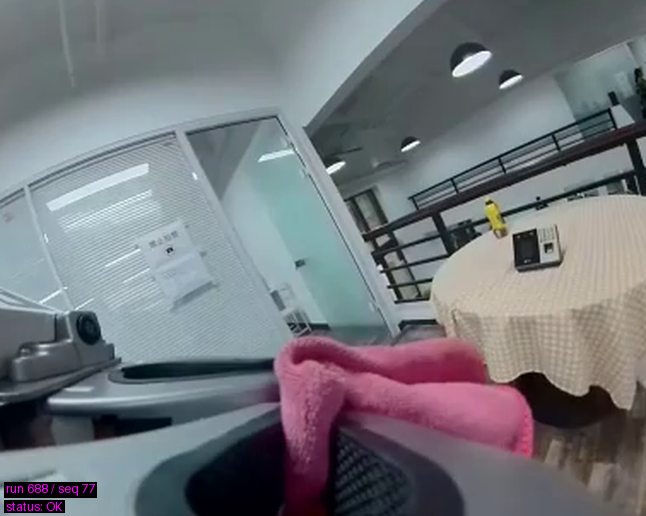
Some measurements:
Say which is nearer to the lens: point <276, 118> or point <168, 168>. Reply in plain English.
The nearer one is point <168, 168>.
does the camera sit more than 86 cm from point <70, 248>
Yes
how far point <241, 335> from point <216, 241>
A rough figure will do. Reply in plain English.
Estimated: 70 cm.
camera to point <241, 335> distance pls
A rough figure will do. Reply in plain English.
I'd say 172 cm.
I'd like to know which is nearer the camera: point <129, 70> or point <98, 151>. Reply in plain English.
Should be point <98, 151>.
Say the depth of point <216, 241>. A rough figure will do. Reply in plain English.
Close to 177 cm.
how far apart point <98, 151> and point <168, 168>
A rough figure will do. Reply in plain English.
Roughly 53 cm in a straight line.
